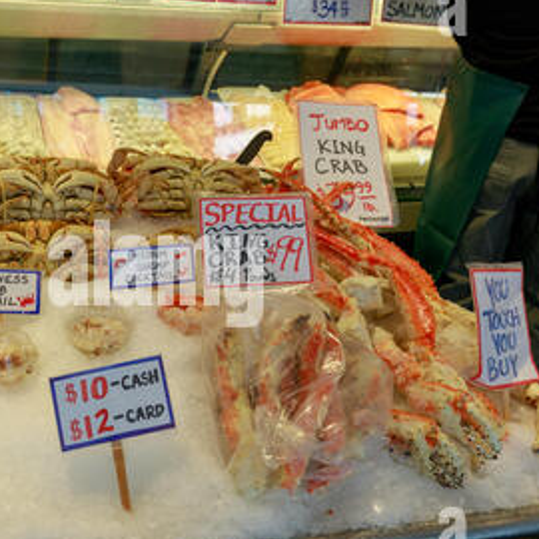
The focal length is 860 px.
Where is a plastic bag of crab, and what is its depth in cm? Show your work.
Position in the image: (290, 396)
Opposite edges: (264, 296), (320, 488)
Apparent size = sqrt((320 - 264)**2 + (488 - 296)**2) = 200 px
Physical size ~ 27.3 cm
Distance from the camera = focal length * physical size / apparent size = 860 * 27.3 / 200 = 117.4 cm
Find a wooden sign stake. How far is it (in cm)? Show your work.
Position in the image: (120, 474)
Opposite edges: (114, 442), (128, 512)
Apparent size = sqrt((128 - 114)**2 + (512 - 442)**2) = 71 px
Physical size ~ 9.4 cm
Distance from the camera = focal length * physical size / apparent size = 860 * 9.4 / 71 = 113.9 cm
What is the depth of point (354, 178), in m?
1.659
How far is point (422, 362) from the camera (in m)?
1.307
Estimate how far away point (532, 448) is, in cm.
130.3
